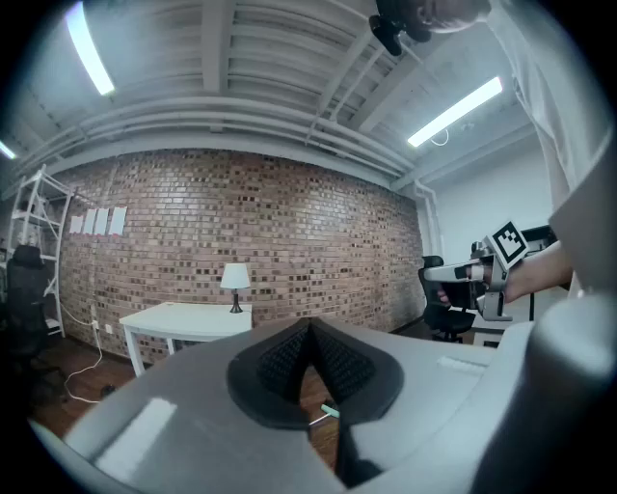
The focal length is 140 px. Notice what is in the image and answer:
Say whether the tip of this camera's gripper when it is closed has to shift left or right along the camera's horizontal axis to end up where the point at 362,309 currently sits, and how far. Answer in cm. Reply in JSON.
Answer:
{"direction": "right", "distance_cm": 68.0}

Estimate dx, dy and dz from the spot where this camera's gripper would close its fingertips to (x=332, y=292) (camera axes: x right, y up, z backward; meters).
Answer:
(0.253, -0.472, -1.469)

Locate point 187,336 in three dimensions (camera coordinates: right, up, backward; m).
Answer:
(-0.645, -0.482, -0.570)

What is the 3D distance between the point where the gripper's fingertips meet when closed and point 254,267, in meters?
1.325

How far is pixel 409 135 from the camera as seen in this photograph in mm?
1788

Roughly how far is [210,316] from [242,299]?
1.359ft

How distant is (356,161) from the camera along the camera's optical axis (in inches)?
84.27

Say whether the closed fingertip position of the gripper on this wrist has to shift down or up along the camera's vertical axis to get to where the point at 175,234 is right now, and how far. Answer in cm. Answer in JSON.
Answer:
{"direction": "up", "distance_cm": 15.5}

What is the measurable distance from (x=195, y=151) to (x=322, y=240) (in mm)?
1808

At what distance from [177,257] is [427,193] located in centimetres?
381.8

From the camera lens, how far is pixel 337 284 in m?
1.626

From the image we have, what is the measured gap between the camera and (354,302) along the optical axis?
1.671m

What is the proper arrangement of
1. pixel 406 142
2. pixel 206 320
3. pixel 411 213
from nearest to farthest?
pixel 206 320
pixel 406 142
pixel 411 213

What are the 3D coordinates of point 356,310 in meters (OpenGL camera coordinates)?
(0.584, -0.793, -1.669)

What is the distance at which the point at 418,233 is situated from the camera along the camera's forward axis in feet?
8.324

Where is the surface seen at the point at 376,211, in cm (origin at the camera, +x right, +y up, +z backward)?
(103.9, 52.3, -209.6)

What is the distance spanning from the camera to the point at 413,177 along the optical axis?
6.553 feet

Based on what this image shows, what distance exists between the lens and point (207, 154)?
1296 mm

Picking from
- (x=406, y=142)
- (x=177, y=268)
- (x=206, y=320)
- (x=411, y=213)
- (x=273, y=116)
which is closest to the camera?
(x=206, y=320)

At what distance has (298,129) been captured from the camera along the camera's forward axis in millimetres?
1376

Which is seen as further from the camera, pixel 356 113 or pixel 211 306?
pixel 356 113

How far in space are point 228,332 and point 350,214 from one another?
70.36 inches

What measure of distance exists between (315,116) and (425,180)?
2.106 metres

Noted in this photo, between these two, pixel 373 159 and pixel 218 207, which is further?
pixel 373 159

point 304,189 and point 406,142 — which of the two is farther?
point 406,142

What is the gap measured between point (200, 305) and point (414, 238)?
330.5cm

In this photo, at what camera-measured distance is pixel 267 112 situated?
1.332 meters
